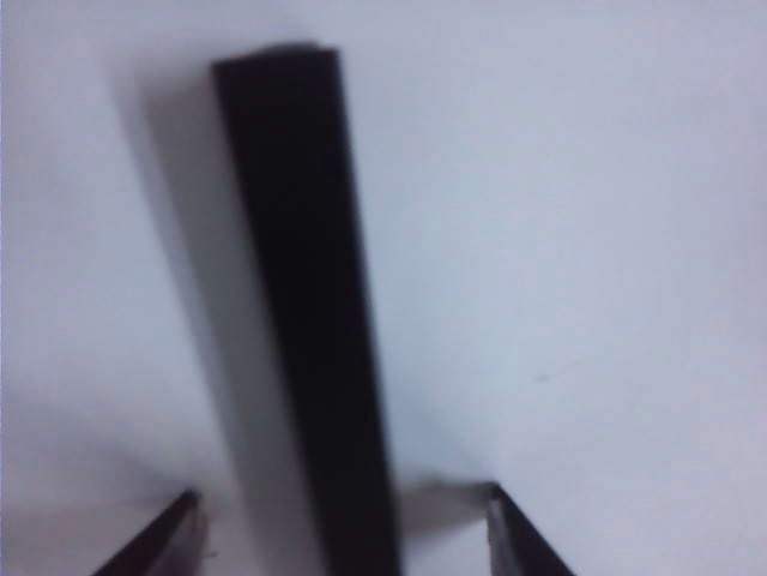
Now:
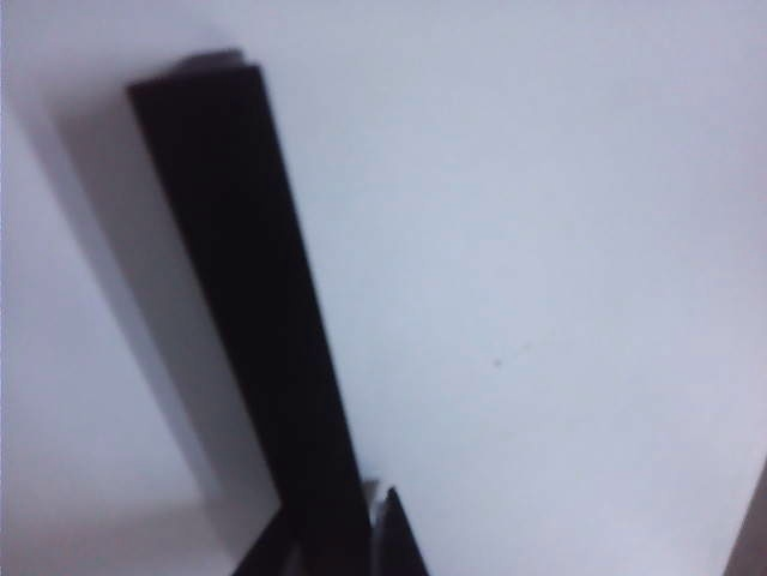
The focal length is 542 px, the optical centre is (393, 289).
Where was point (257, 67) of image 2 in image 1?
moved
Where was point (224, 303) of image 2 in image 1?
moved
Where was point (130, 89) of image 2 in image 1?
moved
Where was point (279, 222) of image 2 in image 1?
moved
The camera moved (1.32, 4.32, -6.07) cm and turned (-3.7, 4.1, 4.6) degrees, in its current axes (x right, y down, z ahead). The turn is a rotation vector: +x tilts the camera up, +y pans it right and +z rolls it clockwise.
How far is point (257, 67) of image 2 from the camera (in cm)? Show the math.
Match in image 1: it moved, so can't triangulate
Depth ≈ 6.9 cm
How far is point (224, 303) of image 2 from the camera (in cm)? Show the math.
Match in image 1: it moved, so can't triangulate
Depth ≈ 8.1 cm
